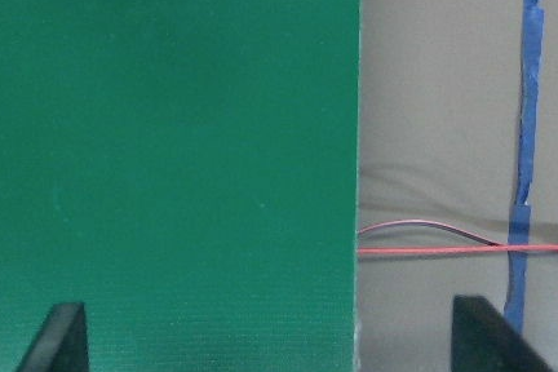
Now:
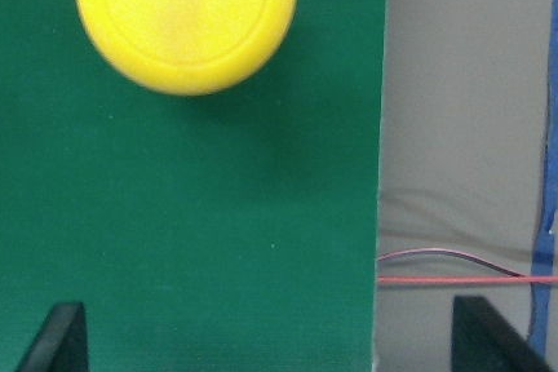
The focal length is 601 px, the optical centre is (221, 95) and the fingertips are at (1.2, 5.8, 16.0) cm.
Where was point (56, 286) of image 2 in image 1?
[55, 274]
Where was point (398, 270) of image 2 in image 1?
[379, 242]
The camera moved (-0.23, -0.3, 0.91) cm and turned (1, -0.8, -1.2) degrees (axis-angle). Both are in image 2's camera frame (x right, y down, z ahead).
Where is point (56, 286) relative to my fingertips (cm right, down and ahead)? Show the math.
Same point in image 1: (55, 274)
Lens distortion: small
Corrected for the turn = (55, 274) rotated by (-1, 0.8, 1.2) degrees = (59, 281)
Parallax in y = 281 - 286 = -5 px, too small to triangulate
Estimated depth ≈ 18.0 cm
Right of the camera = (x - centre x) · depth / focal length = (56 - 221) · 18.0 / 601 = -4.9 cm
Down from the camera = (y - centre y) · depth / focal length = (286 - 95) · 18.0 / 601 = 5.7 cm
From the fingertips = (right, down, depth) - fingertips = (-4.9, 5.7, 18.0) - (1.2, 5.8, 16.0) = (-6.1, -0.1, 2.0) cm
Would the fingertips close on that exact spot? no
